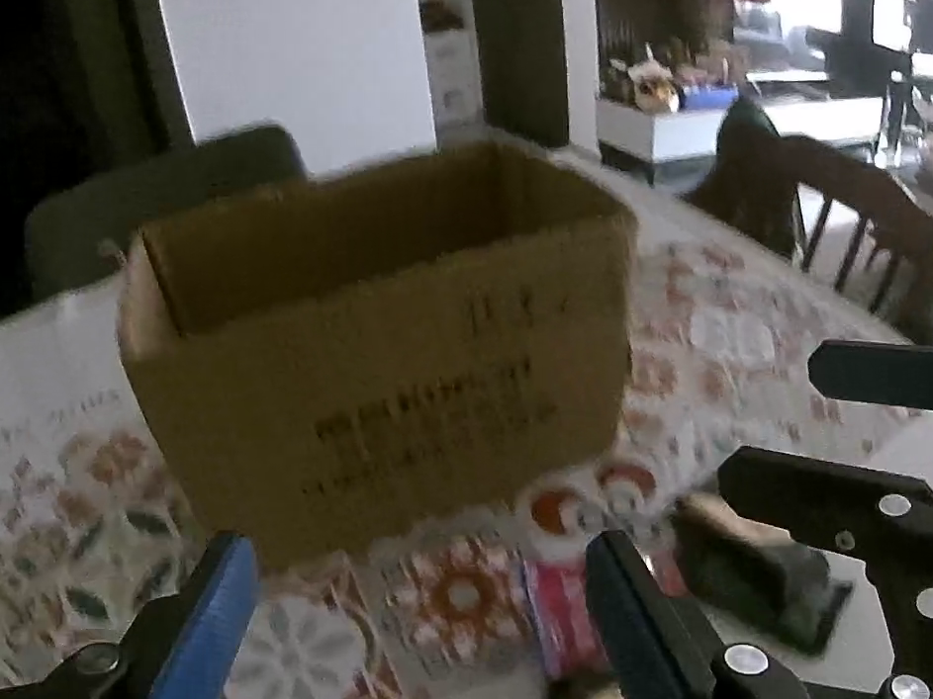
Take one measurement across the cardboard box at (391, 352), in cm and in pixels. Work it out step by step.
Physical size ≈ 20.0 cm
Opposite edges: (353, 174), (426, 517)
Size in the image = √((426 - 353)² + (517 - 174)²) = 351 px
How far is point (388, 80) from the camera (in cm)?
135.3
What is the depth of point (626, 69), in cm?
215.9
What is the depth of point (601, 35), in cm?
222.8
